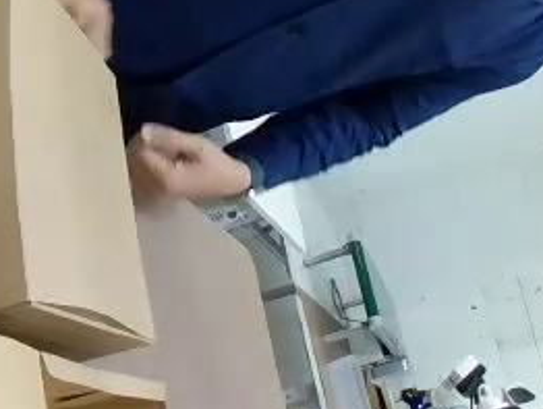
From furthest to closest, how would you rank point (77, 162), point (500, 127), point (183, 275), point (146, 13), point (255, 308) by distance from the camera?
1. point (500, 127)
2. point (255, 308)
3. point (183, 275)
4. point (146, 13)
5. point (77, 162)

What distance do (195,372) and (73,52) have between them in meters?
0.449

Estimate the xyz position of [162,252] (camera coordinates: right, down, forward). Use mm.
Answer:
(-131, 56, 898)

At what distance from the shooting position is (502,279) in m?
3.353

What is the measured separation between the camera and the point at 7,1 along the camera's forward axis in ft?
1.583

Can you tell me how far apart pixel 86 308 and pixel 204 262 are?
56.5 cm

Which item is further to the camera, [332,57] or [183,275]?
[183,275]

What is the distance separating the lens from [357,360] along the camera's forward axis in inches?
101.46

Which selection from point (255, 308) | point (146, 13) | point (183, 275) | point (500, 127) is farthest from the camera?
point (500, 127)

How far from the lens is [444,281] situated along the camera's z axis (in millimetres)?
3433

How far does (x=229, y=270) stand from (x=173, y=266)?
0.827 feet

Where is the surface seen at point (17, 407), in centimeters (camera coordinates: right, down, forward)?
(-13.5, 10.3, 37.0)

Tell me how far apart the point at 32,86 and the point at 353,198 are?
10.843 ft

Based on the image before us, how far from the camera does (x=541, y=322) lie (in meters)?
3.220

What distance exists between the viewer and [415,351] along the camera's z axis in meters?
3.337

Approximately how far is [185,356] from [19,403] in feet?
1.630

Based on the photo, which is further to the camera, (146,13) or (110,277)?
(146,13)

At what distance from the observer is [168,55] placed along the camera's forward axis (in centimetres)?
78.6

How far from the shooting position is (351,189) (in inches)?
147.80

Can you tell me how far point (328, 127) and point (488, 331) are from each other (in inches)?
104.63

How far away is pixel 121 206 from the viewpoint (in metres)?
0.582

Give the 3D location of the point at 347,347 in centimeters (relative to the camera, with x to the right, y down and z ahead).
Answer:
(25.5, 48.8, 253.2)

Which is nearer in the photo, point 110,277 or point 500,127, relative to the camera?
point 110,277
